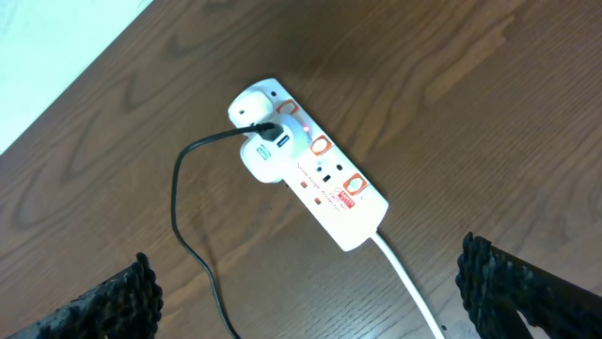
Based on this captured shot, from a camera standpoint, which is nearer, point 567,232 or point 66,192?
point 567,232

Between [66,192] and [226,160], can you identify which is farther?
[66,192]

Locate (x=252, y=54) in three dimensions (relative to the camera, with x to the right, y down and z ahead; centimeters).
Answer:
(-5.7, -14.2, 37.8)

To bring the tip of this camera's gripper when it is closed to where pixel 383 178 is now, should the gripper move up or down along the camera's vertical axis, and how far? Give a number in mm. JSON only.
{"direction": "up", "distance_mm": 24}

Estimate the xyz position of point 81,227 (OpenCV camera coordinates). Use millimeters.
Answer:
(-295, 80, 410)

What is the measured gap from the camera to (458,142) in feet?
1.034

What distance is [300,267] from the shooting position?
33.9 cm

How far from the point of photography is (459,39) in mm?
326

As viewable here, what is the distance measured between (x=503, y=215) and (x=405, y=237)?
96mm

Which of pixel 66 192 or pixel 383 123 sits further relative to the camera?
pixel 66 192

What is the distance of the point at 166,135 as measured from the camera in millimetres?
394

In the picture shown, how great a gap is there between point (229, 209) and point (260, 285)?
95mm

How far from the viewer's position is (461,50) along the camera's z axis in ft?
1.063

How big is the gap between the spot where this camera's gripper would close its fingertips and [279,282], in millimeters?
266

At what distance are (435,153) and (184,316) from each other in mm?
345

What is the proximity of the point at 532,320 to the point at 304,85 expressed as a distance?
1.072 ft

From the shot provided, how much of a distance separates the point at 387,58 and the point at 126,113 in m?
0.344

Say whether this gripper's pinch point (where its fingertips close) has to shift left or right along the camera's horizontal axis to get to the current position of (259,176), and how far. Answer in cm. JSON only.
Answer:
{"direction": "left", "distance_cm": 3.9}

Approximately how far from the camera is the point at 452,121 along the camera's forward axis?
318mm

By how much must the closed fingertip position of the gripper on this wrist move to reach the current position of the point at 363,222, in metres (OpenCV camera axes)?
(0.065, 0.019, 0.210)

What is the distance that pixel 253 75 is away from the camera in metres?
0.375

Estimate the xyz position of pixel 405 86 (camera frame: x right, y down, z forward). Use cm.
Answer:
(11.8, -9.0, 33.4)

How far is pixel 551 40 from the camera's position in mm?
305

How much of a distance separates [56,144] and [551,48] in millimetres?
621

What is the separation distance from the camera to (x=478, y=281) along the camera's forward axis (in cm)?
8.0
